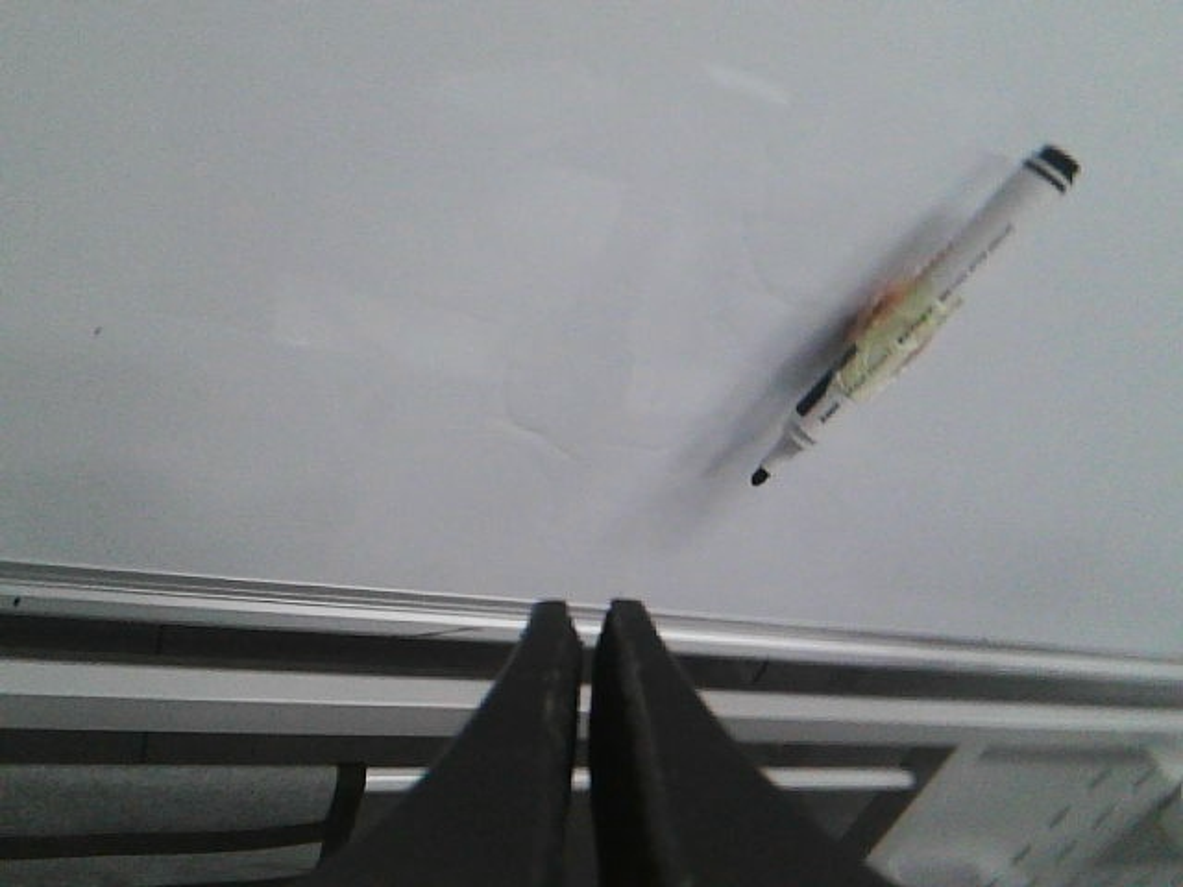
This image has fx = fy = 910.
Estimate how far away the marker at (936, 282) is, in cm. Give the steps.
Actual span ~ 13.7 cm
Endpoints: (753, 485), (1058, 148)
Span in the image = sqrt((1058 - 753)**2 + (485 - 148)**2) = 455 px
Distance from the camera = focal length * actual span / span in the image = 910 * 13.7 / 455 = 27.4 cm
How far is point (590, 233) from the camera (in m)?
0.26
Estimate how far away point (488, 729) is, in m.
0.08
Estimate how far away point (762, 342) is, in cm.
29.6
